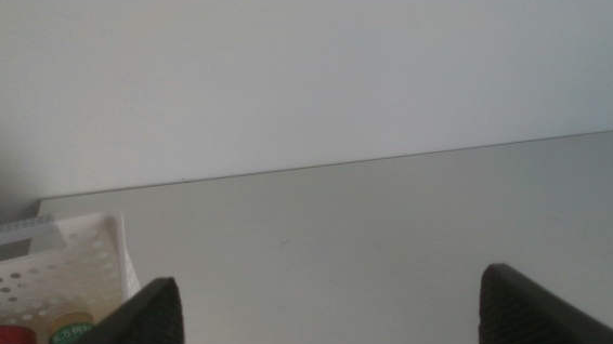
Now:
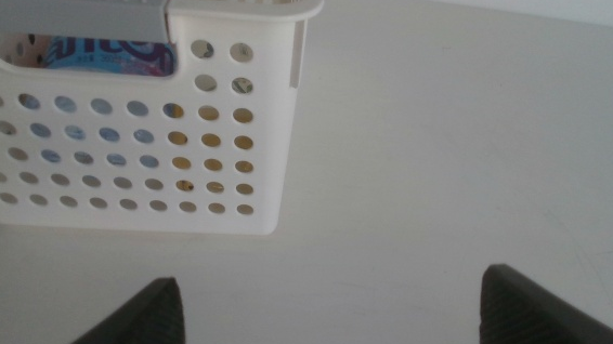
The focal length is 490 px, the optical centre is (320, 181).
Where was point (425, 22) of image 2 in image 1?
[269, 205]
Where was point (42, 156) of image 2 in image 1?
out of view
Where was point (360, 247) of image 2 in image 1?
out of view
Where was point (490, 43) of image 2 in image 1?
[326, 219]
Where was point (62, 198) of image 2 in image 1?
out of view
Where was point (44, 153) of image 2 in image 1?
out of view
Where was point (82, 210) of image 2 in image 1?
out of view
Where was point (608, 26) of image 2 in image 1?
[422, 157]
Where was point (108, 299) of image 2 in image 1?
out of view
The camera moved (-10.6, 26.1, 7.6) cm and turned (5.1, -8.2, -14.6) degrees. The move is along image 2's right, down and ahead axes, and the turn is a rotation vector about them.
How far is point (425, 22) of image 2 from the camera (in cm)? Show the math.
In image 1: (269, 205)
Lens distortion: small
Without the rotation = (269, 205) rotated by (-5.1, 8.2, 14.6) degrees = (329, 244)
Shift in y = 244 - 22 = 222 px
Pixels from centre = 244 - 181 = 63 px
Depth = (focal length * move down - pixels from centre * move ahead) / shift = (490 * 26.1 - 63 * 7.6) / 222 = (12789 - 478.8) / 222 = 12310.2 / 222 = 55.5 cm
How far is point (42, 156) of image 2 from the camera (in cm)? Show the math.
In image 1: out of view, so can't triangulate
Depth by eye: about 23.2 cm
